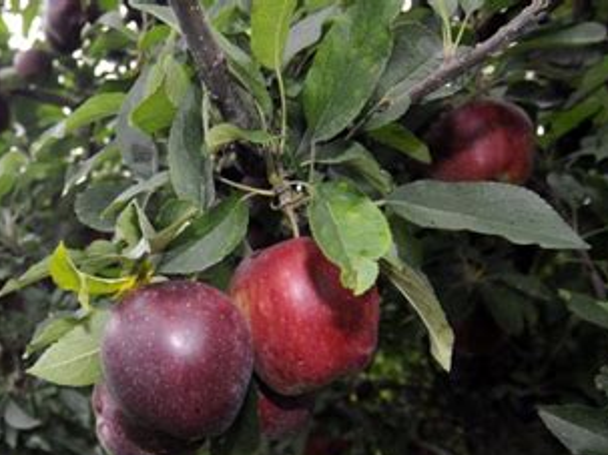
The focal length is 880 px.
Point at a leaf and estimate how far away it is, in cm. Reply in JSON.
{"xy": [484, 211], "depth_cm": 42.3}
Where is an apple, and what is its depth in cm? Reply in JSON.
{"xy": [177, 359], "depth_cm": 42.6}
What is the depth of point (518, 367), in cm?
123.4
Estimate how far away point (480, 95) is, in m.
0.635
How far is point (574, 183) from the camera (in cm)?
72.3
